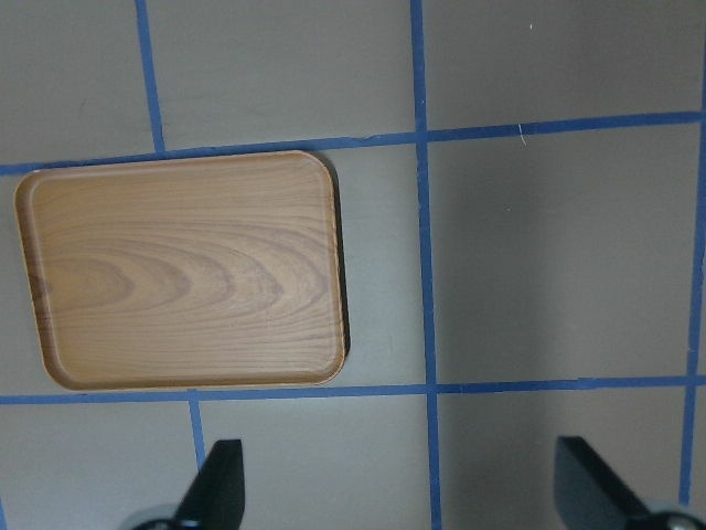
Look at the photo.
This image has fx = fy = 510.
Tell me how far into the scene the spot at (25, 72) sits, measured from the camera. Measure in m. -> About 0.474 m
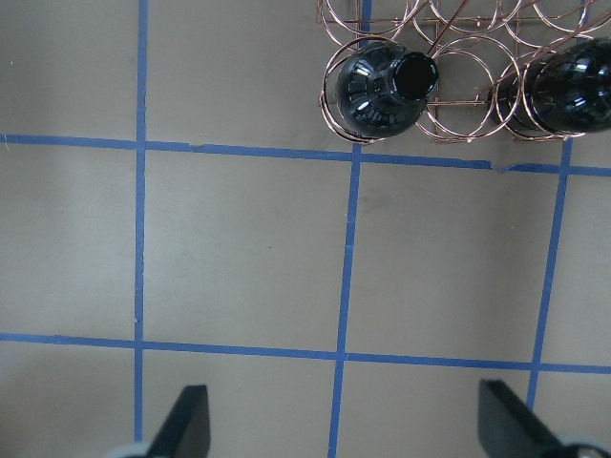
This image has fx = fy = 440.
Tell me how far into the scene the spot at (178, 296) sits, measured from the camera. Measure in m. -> About 0.525 m
